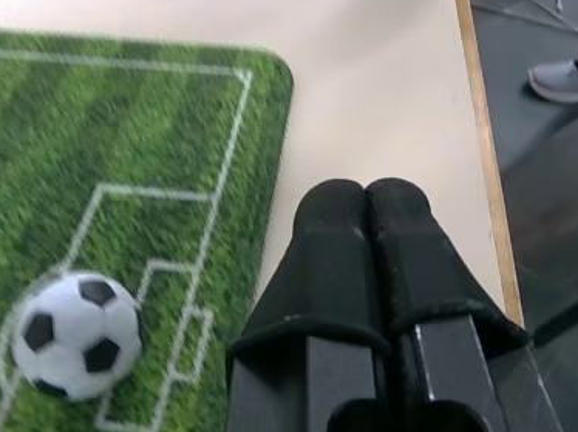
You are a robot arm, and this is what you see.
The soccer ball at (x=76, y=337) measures 2.3 centimetres across.
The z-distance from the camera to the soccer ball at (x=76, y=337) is 11.5 centimetres.
